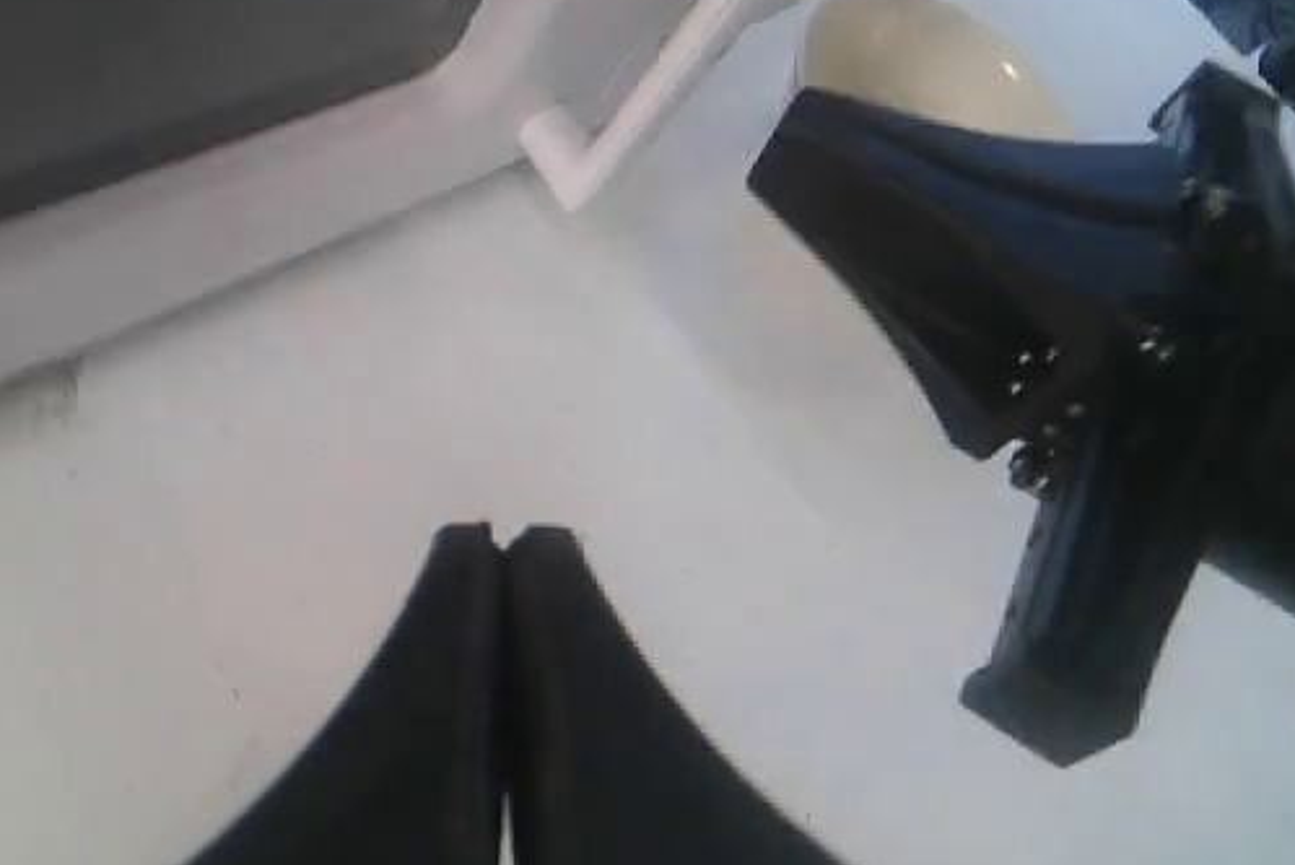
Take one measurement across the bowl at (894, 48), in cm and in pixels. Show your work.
Actual size ~ 10.0 cm
Opposite edges: (805, 28), (1043, 81)
Apparent size = sqrt((1043 - 805)**2 + (81 - 28)**2) = 244 px
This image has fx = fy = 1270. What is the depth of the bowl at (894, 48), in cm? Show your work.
Depth = focal length * actual size / apparent size = 1270 * 10.0 / 244 = 52.0 cm
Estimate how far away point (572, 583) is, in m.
0.103
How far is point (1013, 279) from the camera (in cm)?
23.6
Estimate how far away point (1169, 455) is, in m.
0.218
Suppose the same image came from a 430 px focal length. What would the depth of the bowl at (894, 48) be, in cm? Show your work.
Depth = focal length * actual size / apparent size = 430 * 10.0 / 244 = 17.6 cm
